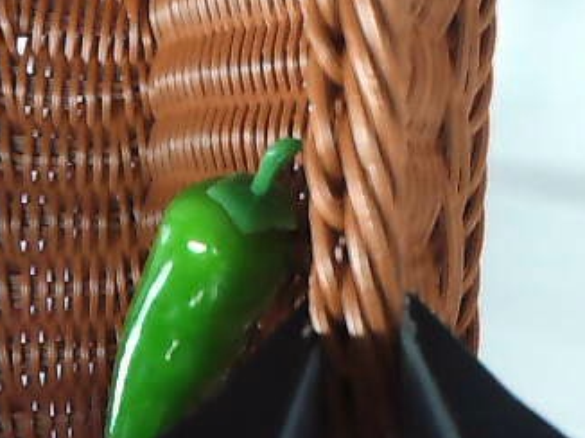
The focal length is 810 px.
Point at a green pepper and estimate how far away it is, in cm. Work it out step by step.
Location: (194, 311)
Opposite edges: (138, 282), (258, 324)
Span in pixels = √((258 − 138)² + (324 − 282)²) = 127 px
Physical span ≈ 3.2 cm
Depth = focal length × physical span / span in pixels = 810 × 3.2 / 127 = 20.4 cm
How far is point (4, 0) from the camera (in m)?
0.254
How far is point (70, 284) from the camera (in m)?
0.260
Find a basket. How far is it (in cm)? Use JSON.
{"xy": [79, 96], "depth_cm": 26.4}
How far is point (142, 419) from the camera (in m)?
0.195
